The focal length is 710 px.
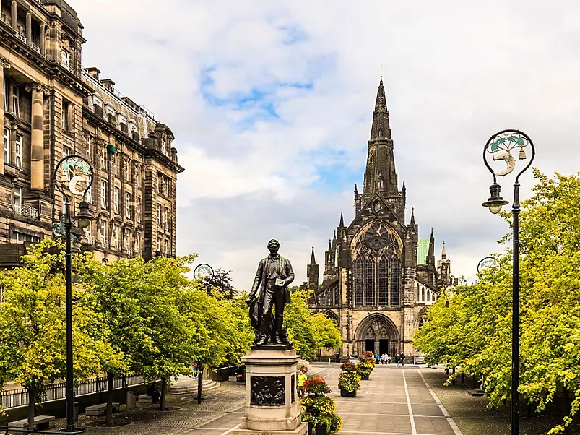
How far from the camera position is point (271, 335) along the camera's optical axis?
18.5 metres

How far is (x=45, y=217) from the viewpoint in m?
46.7

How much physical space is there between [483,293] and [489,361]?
21.8ft

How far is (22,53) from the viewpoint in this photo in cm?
4417

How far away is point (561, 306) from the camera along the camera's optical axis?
20163 millimetres

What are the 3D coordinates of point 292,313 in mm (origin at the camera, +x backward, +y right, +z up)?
(-55722, 227, -7463)

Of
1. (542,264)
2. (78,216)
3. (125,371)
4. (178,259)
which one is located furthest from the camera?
(178,259)

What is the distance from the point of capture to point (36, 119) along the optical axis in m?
47.1

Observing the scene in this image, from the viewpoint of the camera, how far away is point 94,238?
58696mm

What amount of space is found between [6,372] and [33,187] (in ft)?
83.8

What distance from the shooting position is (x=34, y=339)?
78.3ft

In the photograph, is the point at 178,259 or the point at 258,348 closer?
the point at 258,348

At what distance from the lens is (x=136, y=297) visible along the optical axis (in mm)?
29870

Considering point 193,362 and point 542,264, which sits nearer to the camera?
point 542,264

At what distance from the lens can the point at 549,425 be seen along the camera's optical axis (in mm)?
27797

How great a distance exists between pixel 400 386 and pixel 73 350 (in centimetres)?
3449

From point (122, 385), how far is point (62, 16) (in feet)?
86.9

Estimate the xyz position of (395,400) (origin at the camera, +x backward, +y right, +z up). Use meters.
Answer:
(-40.47, 5.99, -10.39)

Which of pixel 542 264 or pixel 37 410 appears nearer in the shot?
pixel 542 264

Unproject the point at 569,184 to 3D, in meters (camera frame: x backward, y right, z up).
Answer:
(-23.22, 9.14, 1.07)

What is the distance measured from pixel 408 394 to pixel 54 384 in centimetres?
2185

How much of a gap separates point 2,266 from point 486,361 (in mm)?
26673

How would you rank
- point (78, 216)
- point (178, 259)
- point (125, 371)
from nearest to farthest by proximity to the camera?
point (78, 216)
point (125, 371)
point (178, 259)
